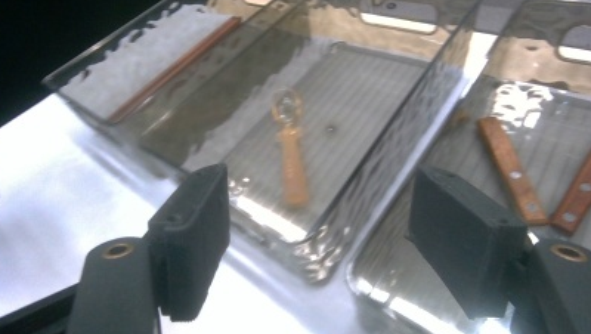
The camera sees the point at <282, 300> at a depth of 8.7 inches.
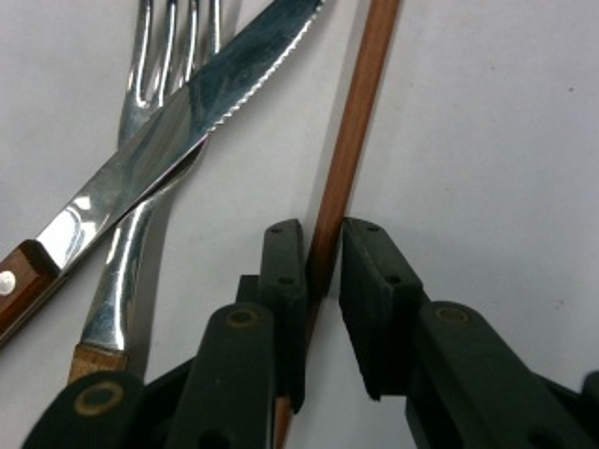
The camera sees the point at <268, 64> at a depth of 3.9 inches.
